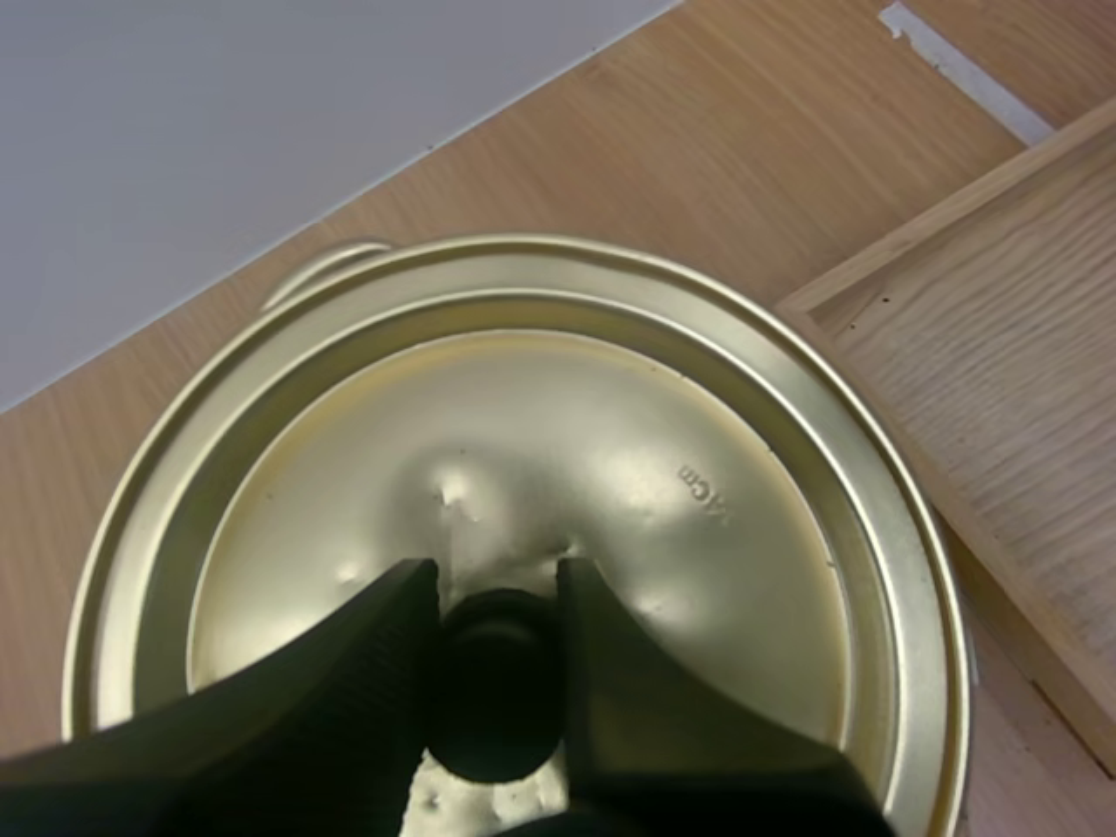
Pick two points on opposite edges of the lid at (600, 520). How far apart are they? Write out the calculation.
Actual size ≈ 16.0 cm
Endpoints: (131, 464), (943, 561)
Apparent size = √((943 − 131)² + (561 − 464)²) = 818 px
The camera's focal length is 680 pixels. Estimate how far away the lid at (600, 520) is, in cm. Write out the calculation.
Depth = focal length × actual size ÷ apparent size = 680 × 16.0 ÷ 818 = 13.3 cm
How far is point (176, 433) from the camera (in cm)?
13.9
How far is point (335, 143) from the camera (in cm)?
26.1
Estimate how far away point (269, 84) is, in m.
0.227
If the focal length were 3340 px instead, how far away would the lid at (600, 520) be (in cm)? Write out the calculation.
Depth = focal length × actual size ÷ apparent size = 3340 × 16.0 ÷ 818 = 65.3 cm
